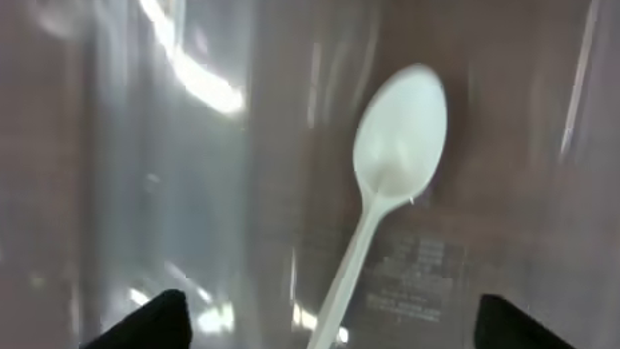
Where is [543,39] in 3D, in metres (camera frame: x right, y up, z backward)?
(0.095, 0.055, -0.169)

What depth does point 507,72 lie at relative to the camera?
0.577 feet

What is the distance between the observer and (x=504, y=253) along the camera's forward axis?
0.19 m

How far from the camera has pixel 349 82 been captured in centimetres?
19.8

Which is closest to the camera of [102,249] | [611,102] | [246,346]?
[611,102]

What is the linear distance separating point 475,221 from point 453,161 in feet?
0.09

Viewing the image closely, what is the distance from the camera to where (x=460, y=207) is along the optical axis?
0.19 meters

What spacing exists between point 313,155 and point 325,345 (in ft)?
0.32

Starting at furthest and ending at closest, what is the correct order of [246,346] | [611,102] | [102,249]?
1. [102,249]
2. [246,346]
3. [611,102]

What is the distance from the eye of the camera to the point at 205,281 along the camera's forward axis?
24.4cm

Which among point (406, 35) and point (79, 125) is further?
point (79, 125)

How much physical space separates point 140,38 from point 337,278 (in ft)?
0.53

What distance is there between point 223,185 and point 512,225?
14.1 cm

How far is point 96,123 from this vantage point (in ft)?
0.82

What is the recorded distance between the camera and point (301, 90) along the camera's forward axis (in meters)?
0.21

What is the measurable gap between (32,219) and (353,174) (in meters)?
0.21

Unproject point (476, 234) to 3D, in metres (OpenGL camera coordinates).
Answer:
(0.075, -0.027, -0.191)

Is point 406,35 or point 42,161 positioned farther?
point 42,161

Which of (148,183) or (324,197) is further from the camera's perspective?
(148,183)

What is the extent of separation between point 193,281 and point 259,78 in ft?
0.39

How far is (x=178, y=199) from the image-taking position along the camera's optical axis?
9.47 inches

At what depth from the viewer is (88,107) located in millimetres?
251

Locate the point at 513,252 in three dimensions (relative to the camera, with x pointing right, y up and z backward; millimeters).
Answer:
(90, -34, -187)
